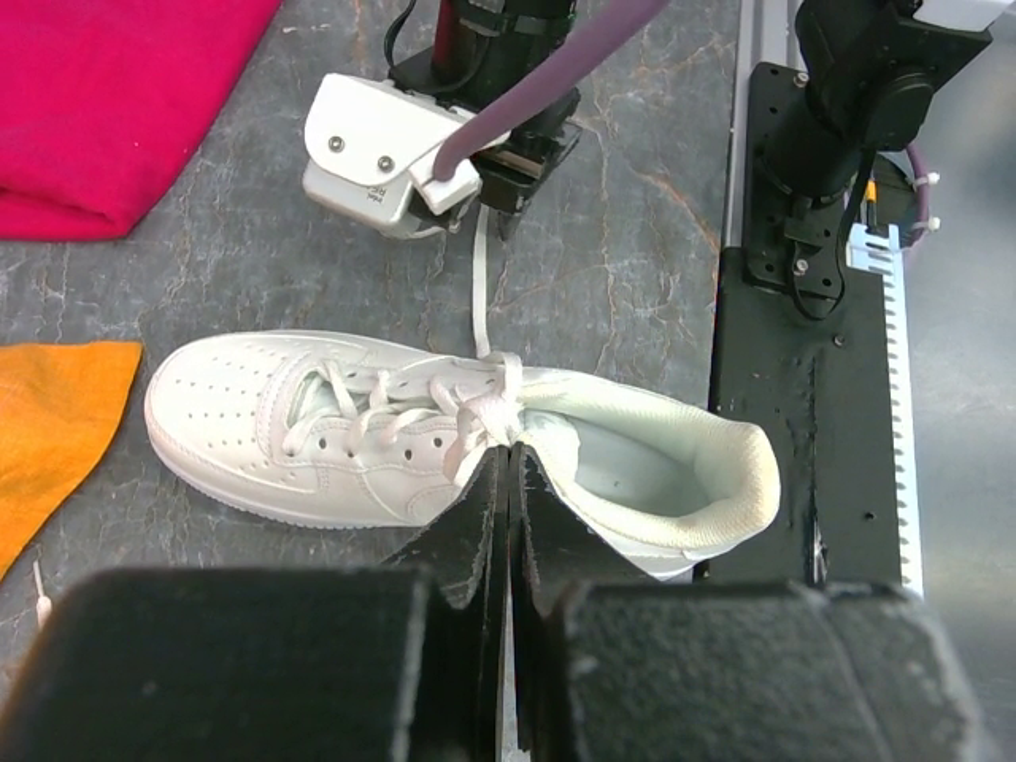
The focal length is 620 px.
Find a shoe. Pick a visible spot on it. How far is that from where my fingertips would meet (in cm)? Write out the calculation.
Where the fingertips would meet: at (510, 461), depth ≈ 14.9 cm
Shoe: at (302, 427), depth ≈ 25.5 cm
Forward = object depth - fingertip depth = 25.5 - 14.9 = 10.6 cm
Right of the fingertips ≈ -8.6 cm
Down from the fingertips ≈ 0.0 cm
Straight-line distance = √(forward² + right² + down²) = √(10.6² + (-8.6)² + 0.0²) = 13.6 cm
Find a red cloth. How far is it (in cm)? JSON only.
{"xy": [115, 86], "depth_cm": 37.2}
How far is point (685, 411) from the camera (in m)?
0.266
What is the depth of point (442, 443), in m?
0.240
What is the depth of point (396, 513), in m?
0.268
